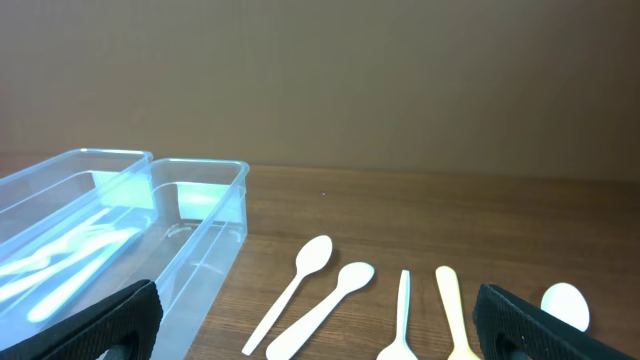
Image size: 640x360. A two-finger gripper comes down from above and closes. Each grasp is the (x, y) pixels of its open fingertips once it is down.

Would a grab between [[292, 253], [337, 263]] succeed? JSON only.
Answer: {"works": true}

